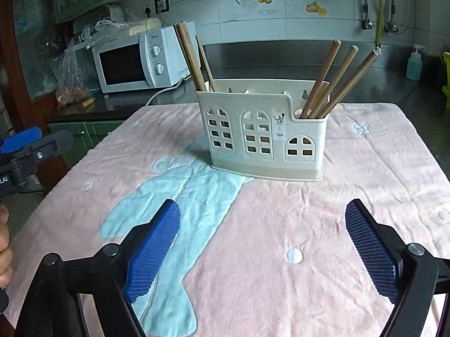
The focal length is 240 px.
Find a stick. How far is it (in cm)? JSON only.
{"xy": [314, 93], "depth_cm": 31.2}
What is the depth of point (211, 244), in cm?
27.6
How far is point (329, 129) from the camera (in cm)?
50.0
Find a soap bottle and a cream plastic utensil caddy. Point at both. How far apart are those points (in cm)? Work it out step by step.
Soap bottle: pixel (414, 67), depth: about 84.2 cm
Cream plastic utensil caddy: pixel (256, 133), depth: about 34.2 cm
Gap across the image: about 74.2 cm
Depth gap = 84.2 - 34.2 = 50.0 cm
Total distance = sqrt(gap across the image^2 + depth gap^2) = sqrt(74.2^2 + 50.0^2) = 89.5 cm
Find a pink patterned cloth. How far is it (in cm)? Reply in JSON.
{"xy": [269, 314], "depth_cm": 19.1}
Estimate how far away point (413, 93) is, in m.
0.72
